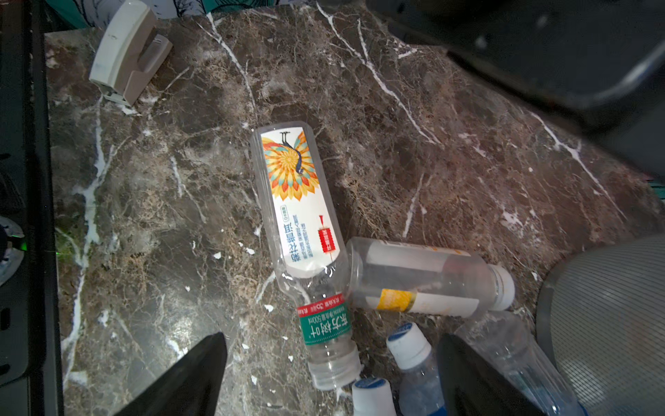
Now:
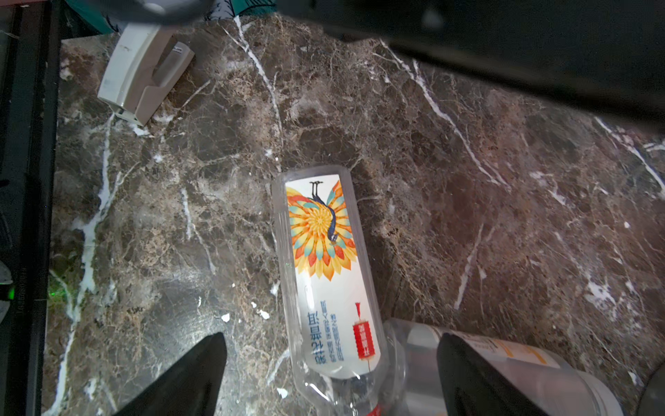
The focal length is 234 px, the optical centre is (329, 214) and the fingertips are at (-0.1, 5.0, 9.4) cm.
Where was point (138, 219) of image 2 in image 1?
[133, 182]
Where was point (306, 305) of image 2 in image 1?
[282, 220]
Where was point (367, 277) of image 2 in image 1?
[328, 200]
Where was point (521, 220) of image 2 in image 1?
[452, 169]
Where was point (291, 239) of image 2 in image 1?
[267, 174]
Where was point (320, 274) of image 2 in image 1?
[291, 197]
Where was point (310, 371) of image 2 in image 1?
[288, 267]
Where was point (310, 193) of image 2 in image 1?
[280, 140]
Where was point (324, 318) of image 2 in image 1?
[296, 226]
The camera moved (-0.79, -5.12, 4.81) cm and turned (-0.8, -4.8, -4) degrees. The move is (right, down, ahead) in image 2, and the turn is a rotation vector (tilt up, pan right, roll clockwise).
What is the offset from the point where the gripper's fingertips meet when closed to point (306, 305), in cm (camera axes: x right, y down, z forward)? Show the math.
Match in image 1: (282, 220)
Lens distortion: small
With the camera's turn undone = (282, 220) rotated by (0.8, 4.8, 4) degrees = (302, 214)
Parallax in y = 214 - 305 = -91 px
Pixels from centre = 214 - 214 = 0 px
Depth = (focal length * move down - pixels from centre * move ahead) / parallax = (234 * (-5.12) - 0 * 4.81) / (-91) = (-1198.08 - 0) / (-91) = -1198.08 / (-91) = 13.2 cm
Right of the camera ≈ -1.3 cm
Down from the camera ≈ 4.8 cm
Offset = (right, down, depth) - fingertips = (-1.3, 4.8, 13.2) - (-0.1, 5.0, 9.4) = (-1.2, -0.2, 3.8) cm
Is that point where the fingertips would close? no
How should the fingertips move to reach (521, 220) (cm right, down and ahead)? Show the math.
Match in image 1: (452, 169)
Lens distortion: small, but non-square pixels can throw off triangulation
Depth by eye ≈ 23.5 cm
Right of the camera ≈ 19.4 cm
Down from the camera ≈ 0.5 cm
Offset = (right, down, depth) - fingertips = (19.4, 0.5, 23.5) - (-0.1, 5.0, 9.4) = (19.5, -4.5, 14.1) cm
Is that point where the fingertips would close? no
